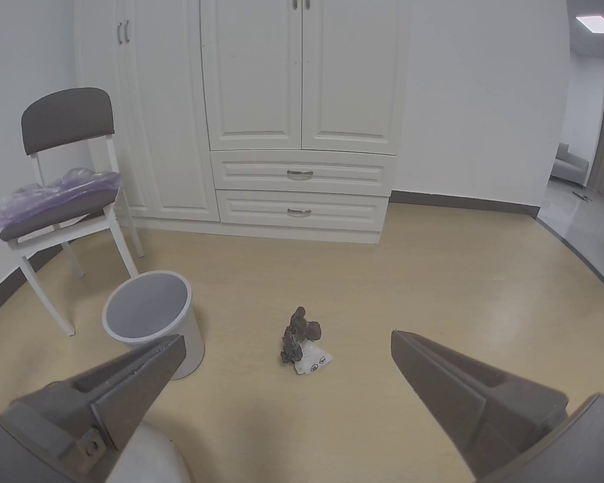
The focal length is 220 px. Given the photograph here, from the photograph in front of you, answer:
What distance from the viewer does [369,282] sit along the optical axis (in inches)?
34.63

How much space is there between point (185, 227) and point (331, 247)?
78.6cm

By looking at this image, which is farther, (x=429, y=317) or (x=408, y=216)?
(x=408, y=216)

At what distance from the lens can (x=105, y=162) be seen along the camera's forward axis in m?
0.912

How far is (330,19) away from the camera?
1.890 ft

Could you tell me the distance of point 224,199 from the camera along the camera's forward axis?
1013 mm

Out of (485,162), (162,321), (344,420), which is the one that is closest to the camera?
(344,420)

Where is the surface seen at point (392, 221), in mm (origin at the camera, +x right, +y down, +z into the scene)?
(552, -117, 1317)

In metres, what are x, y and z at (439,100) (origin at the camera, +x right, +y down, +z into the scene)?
(0.873, -0.854, 1.127)

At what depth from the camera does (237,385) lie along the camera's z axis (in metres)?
0.530

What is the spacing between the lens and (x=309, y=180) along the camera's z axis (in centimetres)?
93.2

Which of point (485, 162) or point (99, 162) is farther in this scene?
point (485, 162)

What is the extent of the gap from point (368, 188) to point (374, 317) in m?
0.520

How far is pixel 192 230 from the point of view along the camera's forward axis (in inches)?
44.86

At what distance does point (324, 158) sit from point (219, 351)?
79.3cm

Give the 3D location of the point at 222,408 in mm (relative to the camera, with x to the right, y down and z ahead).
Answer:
(-190, 426, 473)

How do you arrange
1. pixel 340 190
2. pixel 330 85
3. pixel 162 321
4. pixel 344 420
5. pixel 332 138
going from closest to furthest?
pixel 344 420 → pixel 162 321 → pixel 330 85 → pixel 332 138 → pixel 340 190

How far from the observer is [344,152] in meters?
0.853

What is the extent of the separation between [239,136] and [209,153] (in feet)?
0.525

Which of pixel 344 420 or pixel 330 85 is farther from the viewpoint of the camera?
pixel 330 85

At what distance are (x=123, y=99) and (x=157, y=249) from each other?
76.4 centimetres

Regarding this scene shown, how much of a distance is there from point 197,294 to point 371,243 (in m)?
0.822

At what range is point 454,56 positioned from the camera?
958 millimetres
